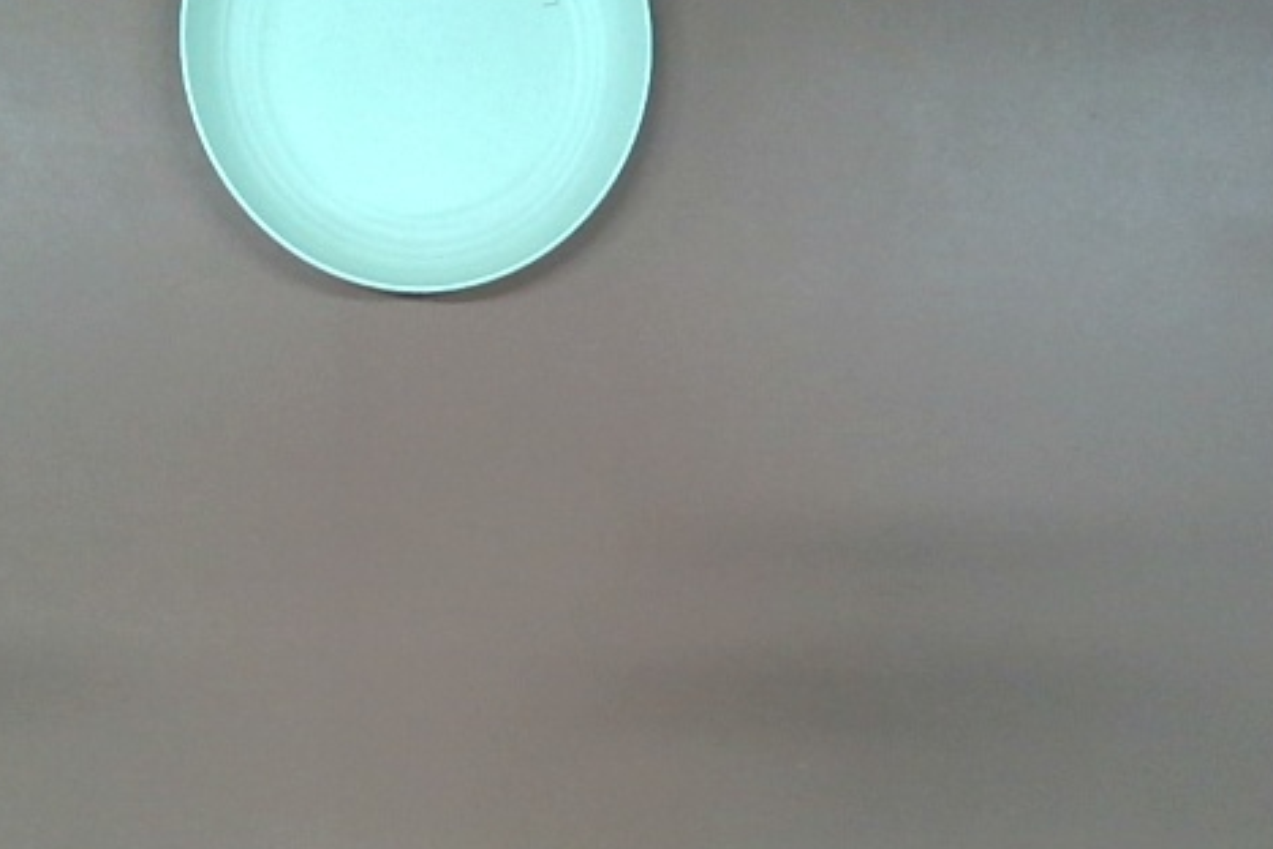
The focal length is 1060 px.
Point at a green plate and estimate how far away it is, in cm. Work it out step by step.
Location: (417, 77)
Endpoints: (183, 84), (648, 84)
Size in the image = 648 - 183 = 465 px
True size ~ 22.5 cm
Distance from the camera = focal length * true size / size in the image = 1060 * 22.5 / 465 = 51.3 cm
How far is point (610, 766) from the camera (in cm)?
61.1
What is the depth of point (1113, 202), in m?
0.55
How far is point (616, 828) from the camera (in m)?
0.62
